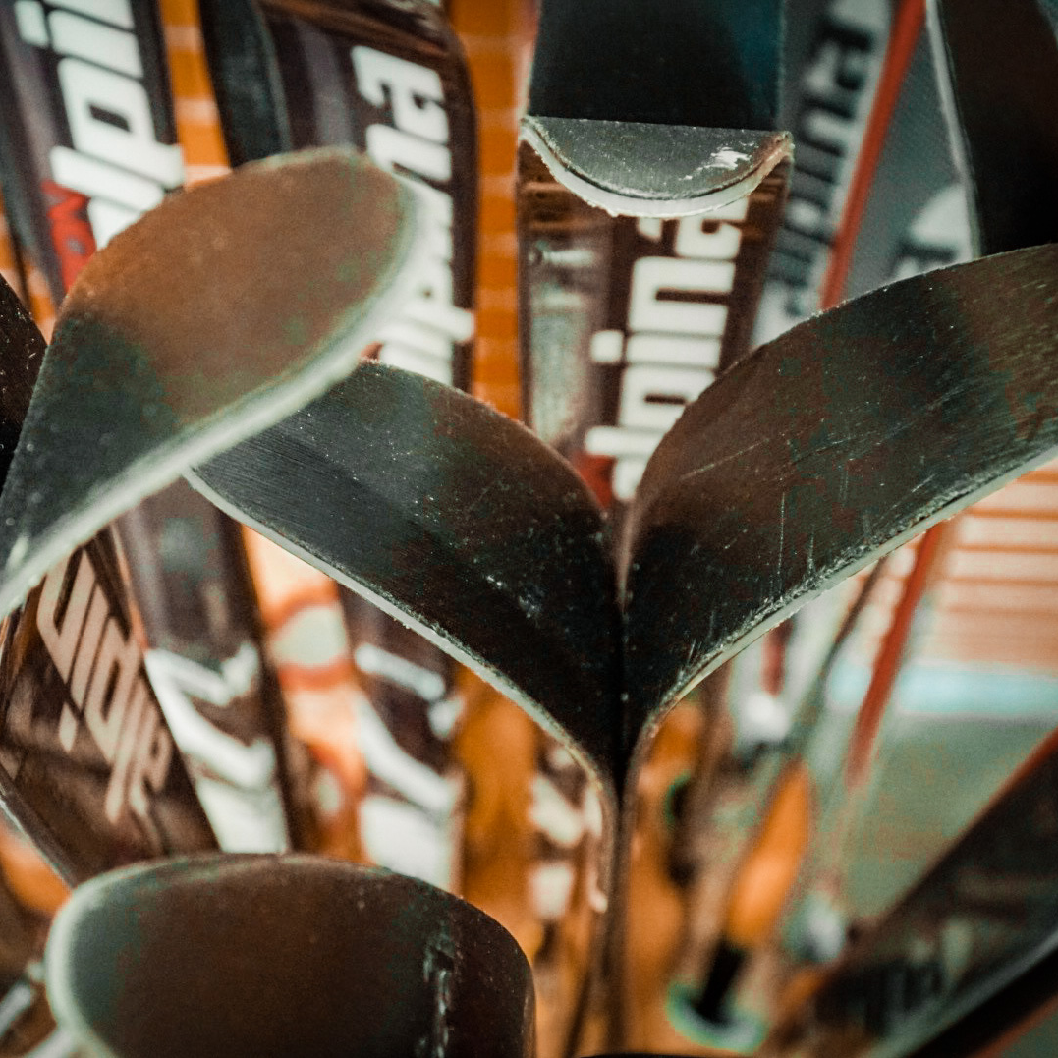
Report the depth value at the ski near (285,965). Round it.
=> 20 centimetres.
